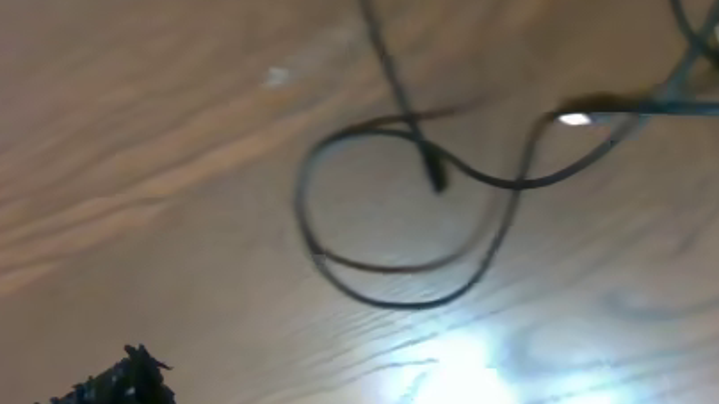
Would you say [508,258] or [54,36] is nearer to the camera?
[508,258]

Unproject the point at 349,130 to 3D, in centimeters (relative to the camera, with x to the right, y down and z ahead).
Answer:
(-0.5, -4.7, 38.7)

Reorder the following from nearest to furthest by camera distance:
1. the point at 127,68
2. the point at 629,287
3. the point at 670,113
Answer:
the point at 670,113
the point at 629,287
the point at 127,68

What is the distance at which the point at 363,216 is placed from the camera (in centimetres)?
39.5

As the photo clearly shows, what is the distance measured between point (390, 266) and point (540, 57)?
0.17 meters

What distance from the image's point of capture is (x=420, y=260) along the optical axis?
391 mm

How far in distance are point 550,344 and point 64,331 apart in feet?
1.17

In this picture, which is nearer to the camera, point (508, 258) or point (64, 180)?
point (508, 258)

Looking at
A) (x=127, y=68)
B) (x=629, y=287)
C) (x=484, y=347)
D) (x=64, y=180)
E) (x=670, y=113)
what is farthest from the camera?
(x=64, y=180)

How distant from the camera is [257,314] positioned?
0.43 meters

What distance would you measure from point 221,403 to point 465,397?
0.18 m

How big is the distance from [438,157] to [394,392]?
169 millimetres

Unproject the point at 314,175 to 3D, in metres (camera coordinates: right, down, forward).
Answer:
(-0.029, -0.018, 0.398)

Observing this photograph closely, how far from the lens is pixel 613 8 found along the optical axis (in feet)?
1.09

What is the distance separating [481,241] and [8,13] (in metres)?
0.37

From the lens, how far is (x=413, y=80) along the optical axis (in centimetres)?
37.0

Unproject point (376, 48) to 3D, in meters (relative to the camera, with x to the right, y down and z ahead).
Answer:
(0.012, -0.099, 0.373)

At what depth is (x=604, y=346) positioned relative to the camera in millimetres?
370

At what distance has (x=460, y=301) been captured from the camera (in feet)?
1.28

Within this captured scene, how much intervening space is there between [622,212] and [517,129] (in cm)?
8.6

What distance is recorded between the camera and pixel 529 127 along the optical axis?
0.36 metres

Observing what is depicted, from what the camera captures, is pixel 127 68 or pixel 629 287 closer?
pixel 629 287

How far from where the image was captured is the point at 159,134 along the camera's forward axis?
421 mm
